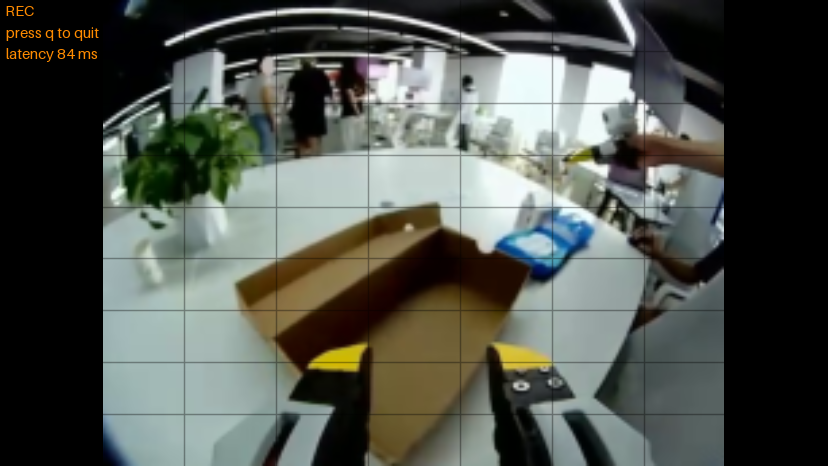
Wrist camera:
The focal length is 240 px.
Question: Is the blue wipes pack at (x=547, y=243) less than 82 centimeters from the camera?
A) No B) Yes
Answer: B)

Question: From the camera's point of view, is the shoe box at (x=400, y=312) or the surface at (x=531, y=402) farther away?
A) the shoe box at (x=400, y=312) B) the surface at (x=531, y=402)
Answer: A)

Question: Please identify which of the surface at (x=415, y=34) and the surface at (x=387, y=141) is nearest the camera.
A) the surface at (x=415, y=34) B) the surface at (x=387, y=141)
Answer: B)

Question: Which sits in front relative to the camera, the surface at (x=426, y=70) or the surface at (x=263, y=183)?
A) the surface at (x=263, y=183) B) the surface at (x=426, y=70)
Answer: A)

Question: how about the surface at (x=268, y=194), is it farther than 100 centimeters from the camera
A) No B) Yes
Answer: A)

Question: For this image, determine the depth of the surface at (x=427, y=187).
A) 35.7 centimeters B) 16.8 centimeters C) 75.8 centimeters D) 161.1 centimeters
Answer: C)

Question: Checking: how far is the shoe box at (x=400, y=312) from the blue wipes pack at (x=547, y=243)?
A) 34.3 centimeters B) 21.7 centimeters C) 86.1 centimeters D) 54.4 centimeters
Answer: A)

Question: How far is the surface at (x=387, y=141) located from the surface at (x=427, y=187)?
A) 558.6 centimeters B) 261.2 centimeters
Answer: B)

